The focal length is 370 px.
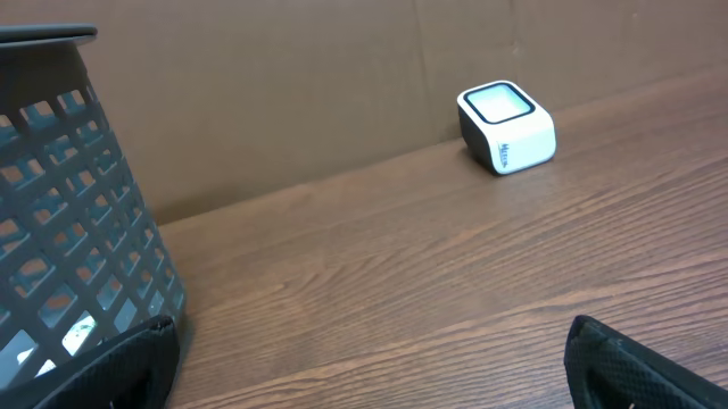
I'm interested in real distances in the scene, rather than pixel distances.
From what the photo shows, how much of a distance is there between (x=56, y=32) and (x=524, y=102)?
485 millimetres

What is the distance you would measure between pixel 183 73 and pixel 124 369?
0.578m

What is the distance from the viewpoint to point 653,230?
33.4cm

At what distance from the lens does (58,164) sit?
22.8cm

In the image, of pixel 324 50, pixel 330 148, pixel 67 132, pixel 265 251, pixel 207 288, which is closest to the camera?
pixel 67 132

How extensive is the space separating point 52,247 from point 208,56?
1.386 ft

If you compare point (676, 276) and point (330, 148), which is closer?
point (676, 276)

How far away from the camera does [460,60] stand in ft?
1.905

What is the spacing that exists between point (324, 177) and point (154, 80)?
29.9 cm

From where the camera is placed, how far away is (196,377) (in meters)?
0.323

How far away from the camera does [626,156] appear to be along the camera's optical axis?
45.2 cm

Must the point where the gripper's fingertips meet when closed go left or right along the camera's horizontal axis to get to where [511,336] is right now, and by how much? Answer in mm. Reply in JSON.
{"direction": "right", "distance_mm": 112}

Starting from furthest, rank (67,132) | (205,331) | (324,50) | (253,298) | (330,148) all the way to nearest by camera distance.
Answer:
(330,148)
(324,50)
(253,298)
(205,331)
(67,132)

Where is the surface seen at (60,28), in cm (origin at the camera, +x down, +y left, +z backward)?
(-11.3, 19.3, -23.2)

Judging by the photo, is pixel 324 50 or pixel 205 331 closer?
pixel 205 331

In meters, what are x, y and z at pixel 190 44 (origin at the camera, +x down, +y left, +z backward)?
(-0.236, 0.255, -0.537)

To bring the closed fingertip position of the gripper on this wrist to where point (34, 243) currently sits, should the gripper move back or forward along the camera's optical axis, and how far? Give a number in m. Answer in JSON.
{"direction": "forward", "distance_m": 0.100}

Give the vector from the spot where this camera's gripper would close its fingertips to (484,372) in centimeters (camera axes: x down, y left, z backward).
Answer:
(8.4, -8.5, -16.5)

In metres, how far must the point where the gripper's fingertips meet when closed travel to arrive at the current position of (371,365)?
0.214

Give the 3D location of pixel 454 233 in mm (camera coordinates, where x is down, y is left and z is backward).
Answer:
(30, -98, -407)

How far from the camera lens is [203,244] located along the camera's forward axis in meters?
0.535

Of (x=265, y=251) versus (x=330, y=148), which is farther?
(x=330, y=148)

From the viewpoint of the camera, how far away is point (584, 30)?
57.7 cm

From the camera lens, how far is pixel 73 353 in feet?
0.658

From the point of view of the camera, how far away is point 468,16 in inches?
21.74

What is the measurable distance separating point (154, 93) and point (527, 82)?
594mm

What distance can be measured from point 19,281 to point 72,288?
34mm
